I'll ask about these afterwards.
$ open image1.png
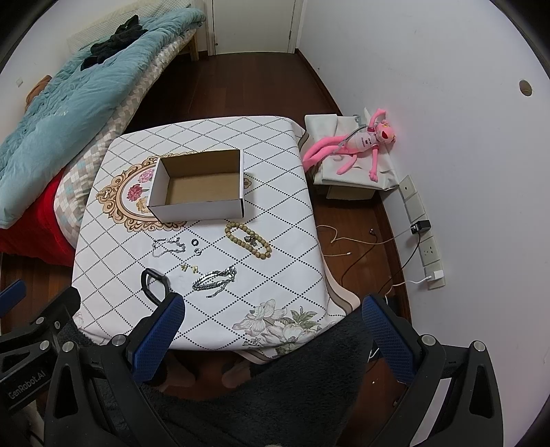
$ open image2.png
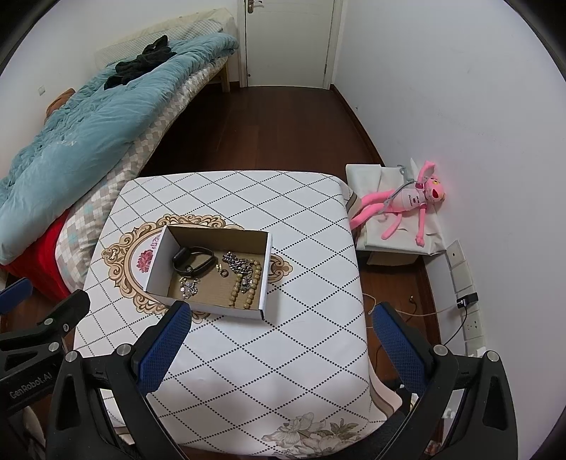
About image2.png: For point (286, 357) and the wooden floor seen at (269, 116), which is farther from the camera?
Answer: The wooden floor seen at (269, 116) is the farther one.
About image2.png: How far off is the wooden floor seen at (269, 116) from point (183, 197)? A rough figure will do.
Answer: They're about 52 in apart.
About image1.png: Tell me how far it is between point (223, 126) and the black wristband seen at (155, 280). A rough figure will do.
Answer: That's roughly 17 in.
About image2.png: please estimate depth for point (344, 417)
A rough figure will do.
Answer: Estimated at 10 in.
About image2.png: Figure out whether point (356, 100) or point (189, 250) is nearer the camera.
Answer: Closer: point (189, 250)
